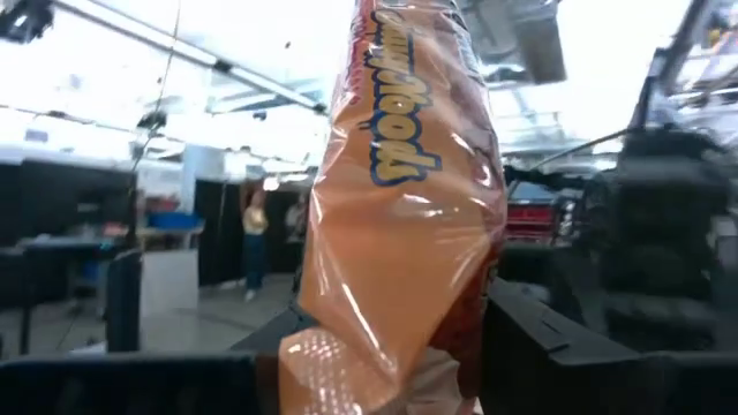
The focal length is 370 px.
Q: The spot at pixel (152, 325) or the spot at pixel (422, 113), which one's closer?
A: the spot at pixel (422, 113)
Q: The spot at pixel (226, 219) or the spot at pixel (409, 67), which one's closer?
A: the spot at pixel (409, 67)
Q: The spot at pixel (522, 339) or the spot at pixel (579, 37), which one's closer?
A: the spot at pixel (522, 339)
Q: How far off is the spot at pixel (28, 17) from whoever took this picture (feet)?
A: 8.7 ft
